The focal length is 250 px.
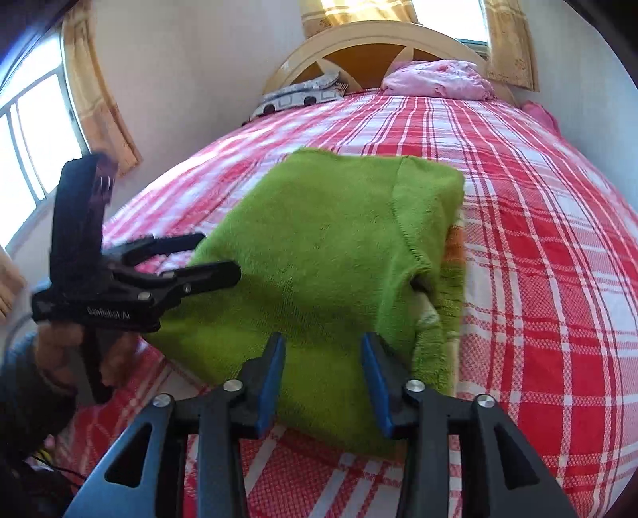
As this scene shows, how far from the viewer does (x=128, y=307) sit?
0.298ft

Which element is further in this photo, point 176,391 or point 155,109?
point 155,109

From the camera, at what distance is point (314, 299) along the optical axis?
132 millimetres

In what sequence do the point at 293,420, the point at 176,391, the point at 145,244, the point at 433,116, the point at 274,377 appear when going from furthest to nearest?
the point at 433,116
the point at 145,244
the point at 176,391
the point at 293,420
the point at 274,377

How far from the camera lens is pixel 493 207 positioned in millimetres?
203

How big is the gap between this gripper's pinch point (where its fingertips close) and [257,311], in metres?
0.044

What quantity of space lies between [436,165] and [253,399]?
0.761ft

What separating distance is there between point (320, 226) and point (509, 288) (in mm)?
145

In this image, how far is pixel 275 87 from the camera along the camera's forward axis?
141.2cm

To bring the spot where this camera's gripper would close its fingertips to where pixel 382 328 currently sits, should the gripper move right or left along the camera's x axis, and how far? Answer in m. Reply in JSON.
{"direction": "right", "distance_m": 0.027}

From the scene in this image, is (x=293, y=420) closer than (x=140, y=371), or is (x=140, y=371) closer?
(x=293, y=420)

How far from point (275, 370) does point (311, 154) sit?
0.824 feet

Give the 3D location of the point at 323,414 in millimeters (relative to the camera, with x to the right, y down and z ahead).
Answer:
(1, 66, 101)

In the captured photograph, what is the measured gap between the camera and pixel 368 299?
12.3 cm

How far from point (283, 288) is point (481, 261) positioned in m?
0.149

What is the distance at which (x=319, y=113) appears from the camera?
32.08 inches

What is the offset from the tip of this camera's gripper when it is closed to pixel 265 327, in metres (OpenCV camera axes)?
(-0.033, -0.005, 0.007)

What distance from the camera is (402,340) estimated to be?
10.2 cm

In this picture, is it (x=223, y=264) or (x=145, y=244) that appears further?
(x=145, y=244)

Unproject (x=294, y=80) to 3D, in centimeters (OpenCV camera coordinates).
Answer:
(-19.9, -138.3, 134.3)

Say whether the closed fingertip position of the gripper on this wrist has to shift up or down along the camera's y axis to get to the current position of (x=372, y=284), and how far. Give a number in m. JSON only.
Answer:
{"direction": "up", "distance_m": 0.031}

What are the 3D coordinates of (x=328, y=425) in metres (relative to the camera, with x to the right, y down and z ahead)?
(0.003, 0.070, 0.098)

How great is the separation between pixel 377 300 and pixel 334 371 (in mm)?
41

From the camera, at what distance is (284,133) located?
0.664m

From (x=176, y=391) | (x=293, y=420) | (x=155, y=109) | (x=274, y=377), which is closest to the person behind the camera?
(x=274, y=377)

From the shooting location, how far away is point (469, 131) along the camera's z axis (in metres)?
0.382

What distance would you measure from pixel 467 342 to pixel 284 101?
5.128 feet
